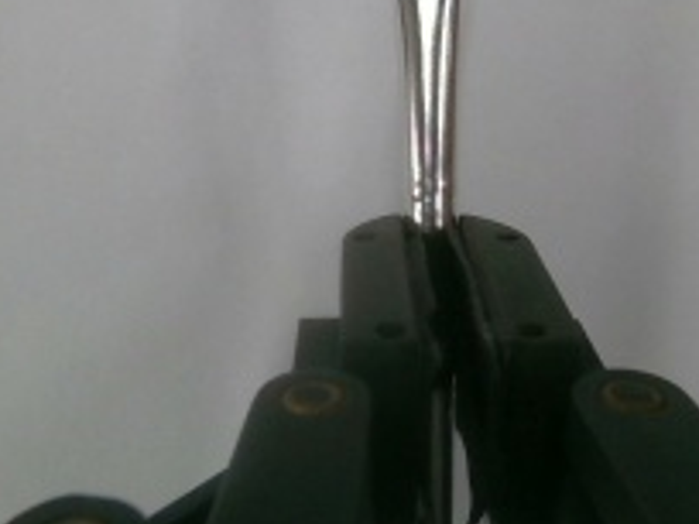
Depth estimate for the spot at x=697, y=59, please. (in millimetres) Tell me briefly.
From the viewpoint of this photo, the spot at x=697, y=59 is 157 mm away.
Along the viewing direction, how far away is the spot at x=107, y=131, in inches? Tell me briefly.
Looking through the camera, the spot at x=107, y=131 is about 5.4 in away.
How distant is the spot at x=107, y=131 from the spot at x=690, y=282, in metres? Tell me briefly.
The straight-line distance between the spot at x=690, y=282 and the spot at x=107, y=131 is 0.118 m.
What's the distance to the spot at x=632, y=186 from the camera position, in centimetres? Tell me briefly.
The distance between the lens and the spot at x=632, y=186 is 15.1 cm.
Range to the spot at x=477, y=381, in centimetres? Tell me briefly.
Seen from the camera, the spot at x=477, y=381 lies at a depth of 8.2 cm.
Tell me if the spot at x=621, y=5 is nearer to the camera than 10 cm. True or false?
False
